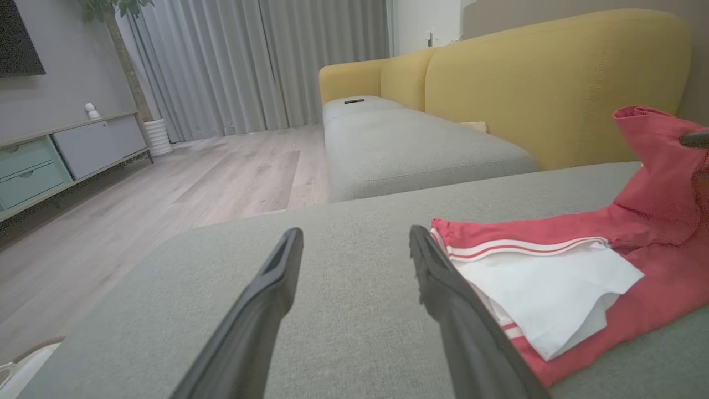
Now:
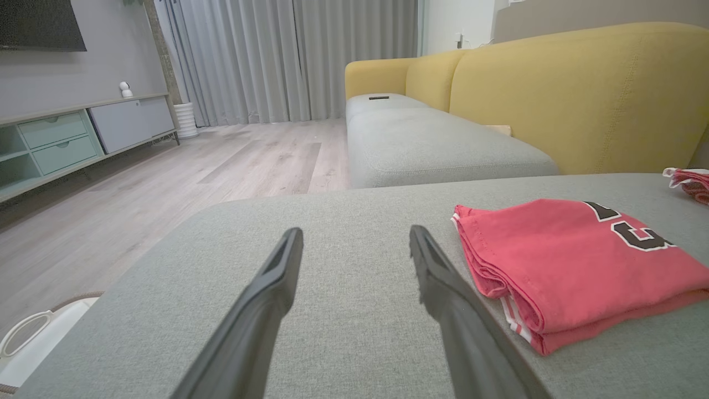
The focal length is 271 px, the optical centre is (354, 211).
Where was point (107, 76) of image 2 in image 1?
[71, 98]
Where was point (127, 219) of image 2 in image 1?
[99, 248]
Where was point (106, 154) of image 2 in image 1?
[75, 180]
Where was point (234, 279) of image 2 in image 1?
[193, 327]
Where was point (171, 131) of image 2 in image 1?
[143, 150]
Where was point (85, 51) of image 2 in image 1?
[44, 74]
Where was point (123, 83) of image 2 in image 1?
[88, 104]
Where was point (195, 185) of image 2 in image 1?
[170, 205]
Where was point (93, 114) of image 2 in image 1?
[57, 140]
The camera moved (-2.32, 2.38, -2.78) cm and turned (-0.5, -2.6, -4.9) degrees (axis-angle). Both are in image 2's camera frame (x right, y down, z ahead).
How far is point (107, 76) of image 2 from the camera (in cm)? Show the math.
In image 1: (71, 98)
Lens distortion: too large to triangulate
Depth ~ 225.2 cm
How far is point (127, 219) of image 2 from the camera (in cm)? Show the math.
In image 1: (99, 248)
Lens distortion: too large to triangulate
Depth ~ 128.6 cm
